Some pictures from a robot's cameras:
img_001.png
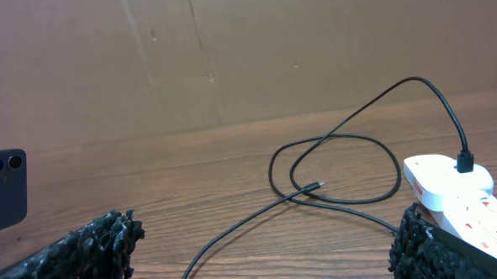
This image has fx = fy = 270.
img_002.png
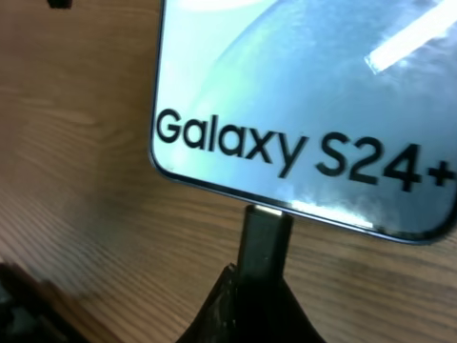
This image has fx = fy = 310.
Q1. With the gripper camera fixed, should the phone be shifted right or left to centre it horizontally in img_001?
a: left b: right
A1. b

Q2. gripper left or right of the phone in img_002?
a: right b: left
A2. b

